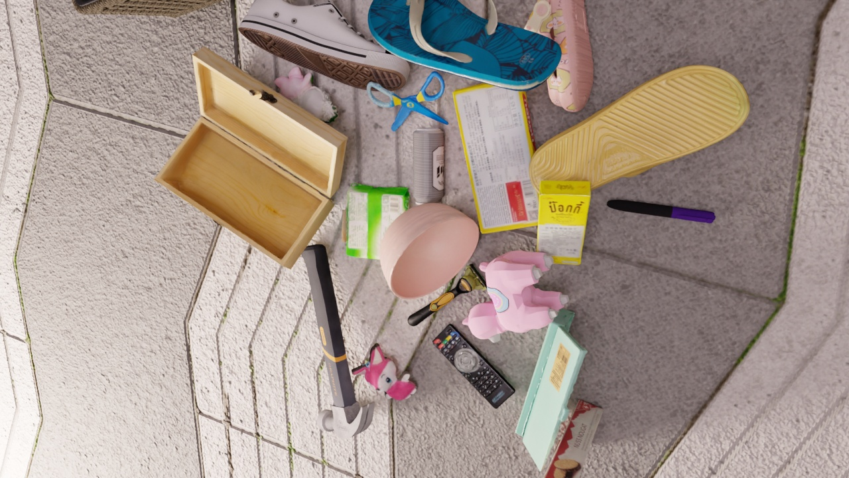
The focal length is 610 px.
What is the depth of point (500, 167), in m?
0.809
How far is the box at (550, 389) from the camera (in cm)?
83.5
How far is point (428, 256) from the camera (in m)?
0.814
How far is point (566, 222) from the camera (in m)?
0.775
